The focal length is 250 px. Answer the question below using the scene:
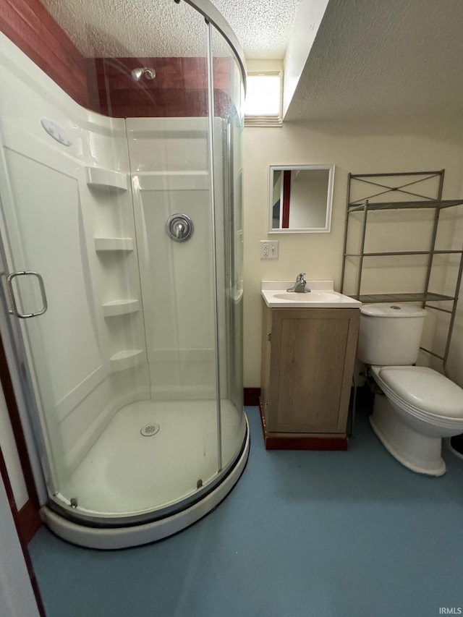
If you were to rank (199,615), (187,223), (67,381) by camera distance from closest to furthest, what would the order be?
1. (199,615)
2. (67,381)
3. (187,223)

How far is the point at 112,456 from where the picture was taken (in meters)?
1.24

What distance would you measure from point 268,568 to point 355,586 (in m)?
0.30

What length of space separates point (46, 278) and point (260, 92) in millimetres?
1547

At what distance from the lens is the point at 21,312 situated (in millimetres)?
902

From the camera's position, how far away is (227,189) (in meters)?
1.26

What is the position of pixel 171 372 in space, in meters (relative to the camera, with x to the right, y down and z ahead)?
(-0.40, 0.42, 1.62)

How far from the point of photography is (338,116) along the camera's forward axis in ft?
4.69

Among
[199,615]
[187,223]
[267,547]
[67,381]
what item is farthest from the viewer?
[187,223]

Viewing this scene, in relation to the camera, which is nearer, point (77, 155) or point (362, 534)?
point (362, 534)

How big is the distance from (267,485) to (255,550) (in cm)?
28

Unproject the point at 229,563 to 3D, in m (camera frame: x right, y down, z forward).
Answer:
(-0.01, 0.95, 0.91)

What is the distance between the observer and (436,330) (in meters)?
1.69

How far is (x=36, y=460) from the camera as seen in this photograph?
102 cm

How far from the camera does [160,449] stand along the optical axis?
4.17ft

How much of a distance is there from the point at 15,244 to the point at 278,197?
137cm

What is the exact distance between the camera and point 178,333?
5.28 ft

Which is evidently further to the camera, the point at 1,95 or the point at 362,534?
the point at 362,534

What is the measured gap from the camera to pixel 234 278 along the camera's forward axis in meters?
1.35

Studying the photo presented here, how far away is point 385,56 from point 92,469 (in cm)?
222

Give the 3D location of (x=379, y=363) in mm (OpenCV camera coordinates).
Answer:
(912, 339, 1512)

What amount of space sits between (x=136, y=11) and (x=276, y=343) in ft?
5.30
